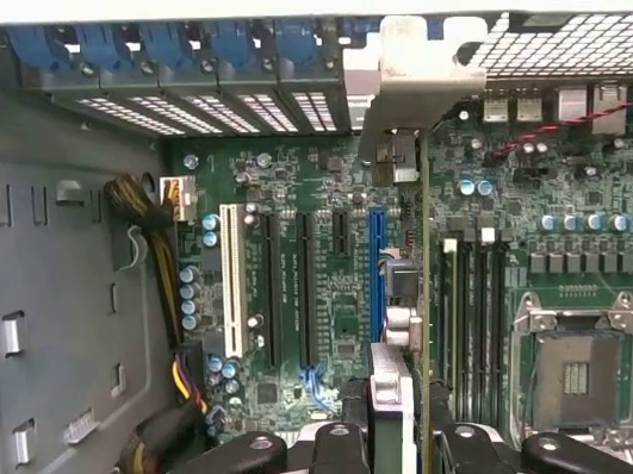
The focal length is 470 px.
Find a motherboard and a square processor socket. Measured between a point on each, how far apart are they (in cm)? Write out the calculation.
Motherboard: at (571, 235), depth ≈ 27.0 cm
Square processor socket: at (576, 363), depth ≈ 27.6 cm
Difference across the image ≈ 7.6 cm
Depth difference = 27.6 − 27.0 = 0.6 cm
Distance = √(difference across the image² + depth difference²) = √(7.6² + 0.6²) = 7.6 cm
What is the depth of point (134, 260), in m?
0.226
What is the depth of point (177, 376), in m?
0.247
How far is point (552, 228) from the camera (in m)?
0.262
